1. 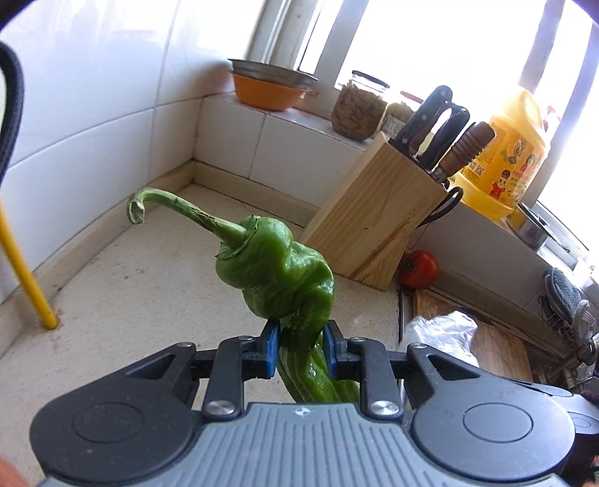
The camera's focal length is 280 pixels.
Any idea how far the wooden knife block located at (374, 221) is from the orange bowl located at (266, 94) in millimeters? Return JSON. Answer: {"answer_mm": 270}
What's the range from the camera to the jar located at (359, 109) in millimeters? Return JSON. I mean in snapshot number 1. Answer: {"answer_mm": 397}
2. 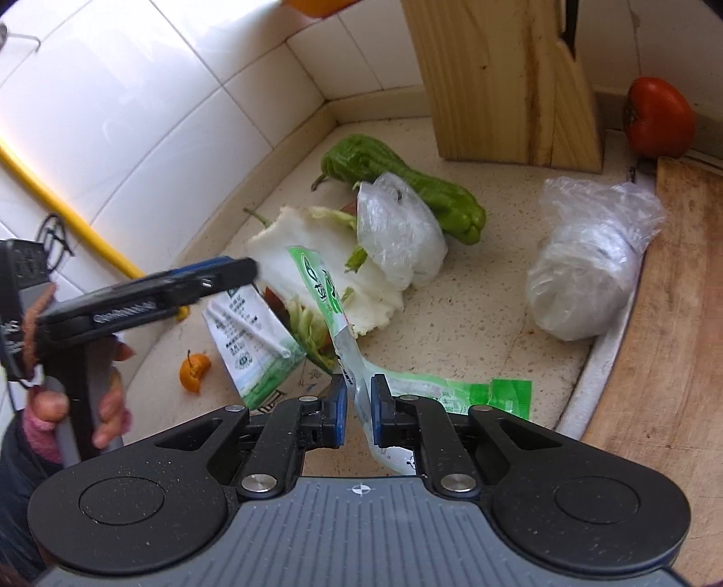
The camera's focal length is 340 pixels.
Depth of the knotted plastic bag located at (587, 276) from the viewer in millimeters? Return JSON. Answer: {"answer_mm": 134}
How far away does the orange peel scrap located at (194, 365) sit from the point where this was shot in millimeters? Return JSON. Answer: {"answer_mm": 299}
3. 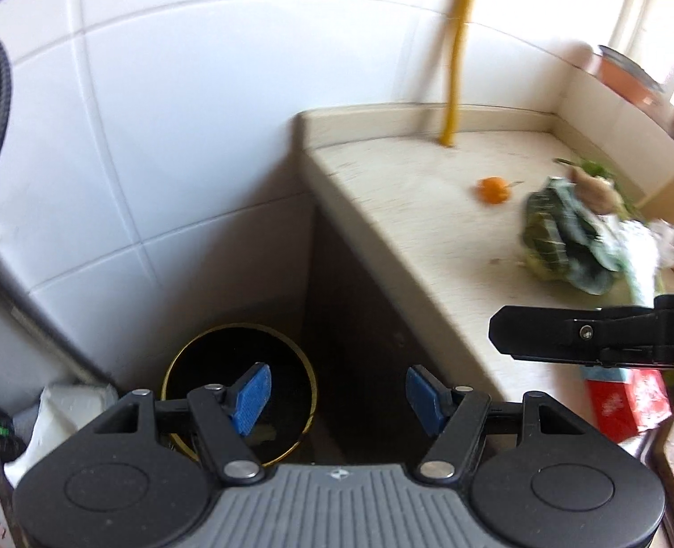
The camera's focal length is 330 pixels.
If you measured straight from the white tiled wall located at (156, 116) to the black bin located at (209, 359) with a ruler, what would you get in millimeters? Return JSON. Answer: {"answer_mm": 386}
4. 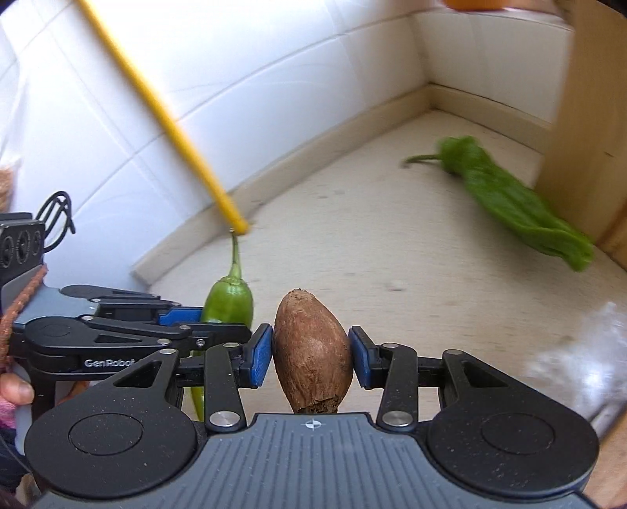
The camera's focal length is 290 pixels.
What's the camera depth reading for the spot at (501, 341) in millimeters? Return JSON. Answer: {"answer_mm": 185}
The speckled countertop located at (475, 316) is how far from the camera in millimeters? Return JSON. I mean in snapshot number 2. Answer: {"answer_mm": 204}
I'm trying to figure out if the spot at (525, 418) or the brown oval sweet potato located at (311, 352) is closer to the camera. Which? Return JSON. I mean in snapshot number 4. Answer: {"answer": "spot at (525, 418)"}
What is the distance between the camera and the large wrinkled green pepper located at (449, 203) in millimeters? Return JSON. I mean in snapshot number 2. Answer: {"answer_mm": 210}
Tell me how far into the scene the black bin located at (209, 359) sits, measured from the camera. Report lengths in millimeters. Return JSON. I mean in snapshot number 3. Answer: {"answer_mm": 506}
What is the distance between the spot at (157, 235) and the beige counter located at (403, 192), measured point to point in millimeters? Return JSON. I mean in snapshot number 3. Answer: {"answer_mm": 272}
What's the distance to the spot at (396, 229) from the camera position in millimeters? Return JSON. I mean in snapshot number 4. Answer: {"answer_mm": 292}
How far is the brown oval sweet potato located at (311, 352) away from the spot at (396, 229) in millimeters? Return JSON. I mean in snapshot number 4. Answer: {"answer_mm": 213}
